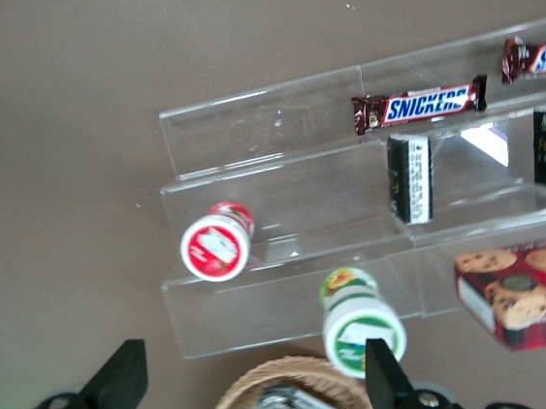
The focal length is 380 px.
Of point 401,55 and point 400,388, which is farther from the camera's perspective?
point 401,55

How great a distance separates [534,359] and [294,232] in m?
0.399

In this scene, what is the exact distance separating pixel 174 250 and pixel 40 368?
0.915ft

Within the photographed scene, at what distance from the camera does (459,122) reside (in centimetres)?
41.8

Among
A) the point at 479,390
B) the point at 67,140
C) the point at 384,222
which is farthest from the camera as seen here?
the point at 479,390

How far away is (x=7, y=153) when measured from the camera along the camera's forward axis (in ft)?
1.569

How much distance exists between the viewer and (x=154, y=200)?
1.582ft

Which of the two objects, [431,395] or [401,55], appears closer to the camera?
[431,395]

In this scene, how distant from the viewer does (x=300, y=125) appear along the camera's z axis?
0.454m

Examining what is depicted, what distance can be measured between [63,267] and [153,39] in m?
0.320

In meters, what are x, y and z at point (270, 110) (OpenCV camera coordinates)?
(-0.003, -0.112, 0.452)

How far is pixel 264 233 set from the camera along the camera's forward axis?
1.311 feet

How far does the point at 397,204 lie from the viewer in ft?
1.125

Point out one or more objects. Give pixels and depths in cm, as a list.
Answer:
- red-lidded bottle [216,243]: 30.8 cm
- green gum [362,326]: 25.2 cm

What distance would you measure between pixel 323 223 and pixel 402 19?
0.250m

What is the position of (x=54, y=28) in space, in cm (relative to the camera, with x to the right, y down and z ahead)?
(-25.6, -20.7, 44.5)

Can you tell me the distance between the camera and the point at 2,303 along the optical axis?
1.714 ft

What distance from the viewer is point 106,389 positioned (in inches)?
4.20
